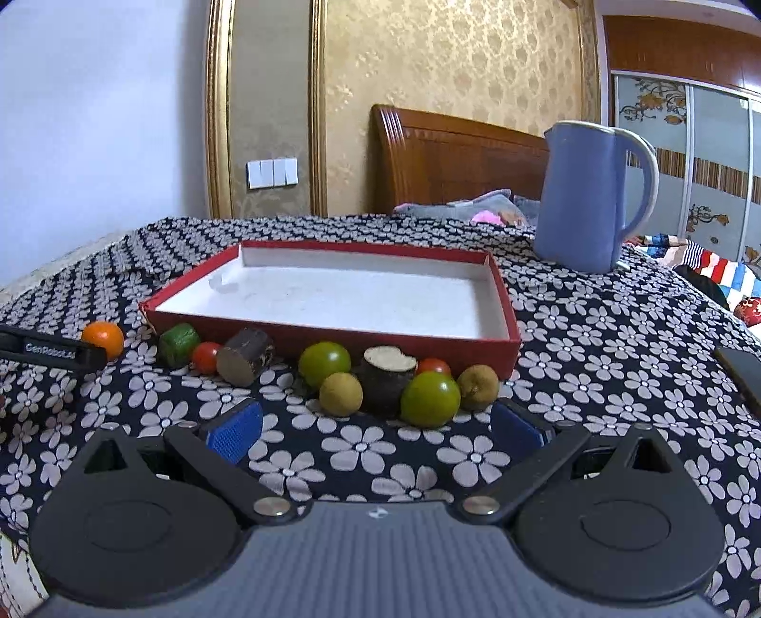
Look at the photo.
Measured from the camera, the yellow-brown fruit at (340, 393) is 20.6 cm away.
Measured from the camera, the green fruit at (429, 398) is 19.5 cm away.
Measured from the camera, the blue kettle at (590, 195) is 44.2 cm away.
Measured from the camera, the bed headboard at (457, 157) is 144.1 cm away.
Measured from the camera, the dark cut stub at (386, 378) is 21.1 cm away.
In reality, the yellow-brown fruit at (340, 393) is 2.7 cm wide.
